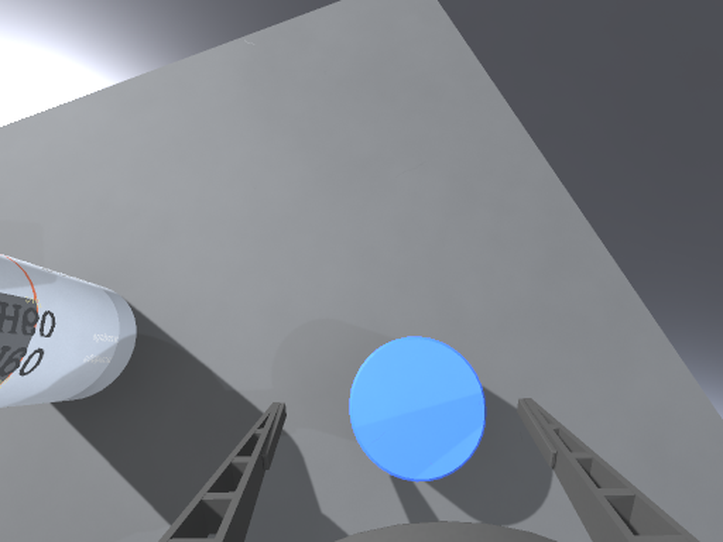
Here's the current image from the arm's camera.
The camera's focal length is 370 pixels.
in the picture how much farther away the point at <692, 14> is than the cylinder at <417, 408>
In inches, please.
Approximately 4.4 in
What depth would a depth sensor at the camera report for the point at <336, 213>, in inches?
Approximately 8.9 in
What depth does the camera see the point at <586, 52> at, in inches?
Approximately 10.0 in
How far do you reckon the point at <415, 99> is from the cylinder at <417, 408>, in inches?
Approximately 7.7 in
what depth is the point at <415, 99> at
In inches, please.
Approximately 9.7 in
